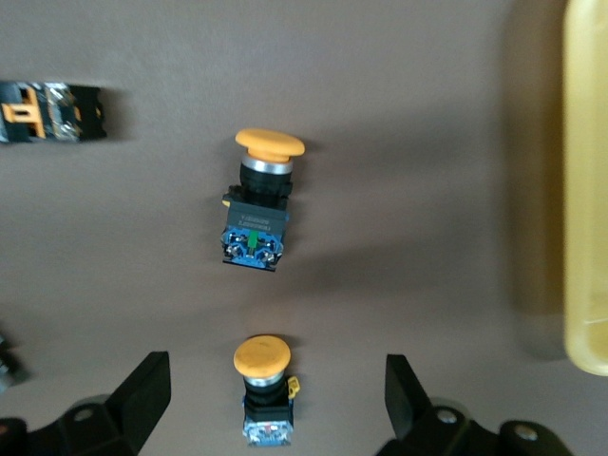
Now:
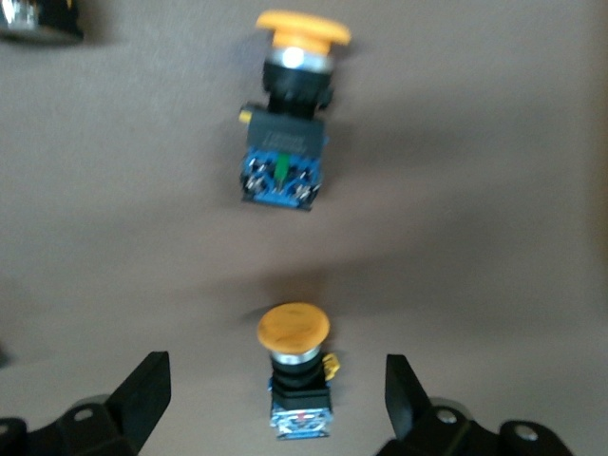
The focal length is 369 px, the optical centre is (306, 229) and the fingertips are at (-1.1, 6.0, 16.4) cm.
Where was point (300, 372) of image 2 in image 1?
[267, 392]
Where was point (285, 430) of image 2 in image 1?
[255, 439]
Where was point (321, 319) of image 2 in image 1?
[284, 350]
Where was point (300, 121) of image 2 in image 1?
[267, 208]
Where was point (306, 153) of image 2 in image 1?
[270, 231]
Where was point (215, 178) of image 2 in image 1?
[203, 238]
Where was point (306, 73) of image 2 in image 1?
[271, 175]
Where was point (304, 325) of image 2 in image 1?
[271, 354]
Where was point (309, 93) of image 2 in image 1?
[273, 188]
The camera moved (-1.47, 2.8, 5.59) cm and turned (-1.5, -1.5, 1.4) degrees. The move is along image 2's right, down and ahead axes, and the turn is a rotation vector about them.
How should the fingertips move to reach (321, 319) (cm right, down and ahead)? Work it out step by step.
In image 1: (284, 350)
Lens distortion: small
Corrected for the turn = (284, 350) rotated by (1.5, 1.5, -1.4) degrees = (297, 340)
Shift in x = 297 - 321 = -24 px
Pixels from centre = 297 - 306 = -9 px
Depth = (focal length * move right - pixels from centre * move ahead) / shift = (369 * (-1.47) - (-9) * 5.59) / (-24) = (-542.43 - (-50.31)) / (-24) = -492.12 / (-24) = 20.5 cm
Right of the camera = (x - centre x) * depth / focal length = (321 - 306) * 20.5 / 369 = 0.8 cm
Down from the camera = (y - centre y) * depth / focal length = (319 - 229) * 20.5 / 369 = 5.0 cm
Offset = (right, down, depth) - fingertips = (0.8, 5.0, 20.5) - (-1.1, 6.0, 16.4) = (1.9, -1.0, 4.1) cm
Would the fingertips close on that exact spot? no
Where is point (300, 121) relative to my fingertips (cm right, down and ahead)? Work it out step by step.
In image 1: (267, 208)
Lens distortion: small
Corrected for the turn = (267, 208) rotated by (1.5, 1.5, -1.4) degrees = (276, 199)
Shift in y = 199 - 121 = 78 px
Pixels from centre = 199 - 229 = -30 px
Depth = (focal length * move down - pixels from centre * move ahead) / shift = (369 * 2.8 - (-30) * 5.59) / 78 = (1033.2 - (-167.7)) / 78 = 1200.9 / 78 = 15.4 cm
Right of the camera = (x - centre x) * depth / focal length = (300 - 306) * 15.4 / 369 = -0.3 cm
Down from the camera = (y - centre y) * depth / focal length = (121 - 229) * 15.4 / 369 = -4.5 cm
Offset = (right, down, depth) - fingertips = (-0.3, -4.5, 15.4) - (-1.1, 6.0, 16.4) = (0.8, -10.5, -1.0) cm
Would the fingertips close on that exact spot? no
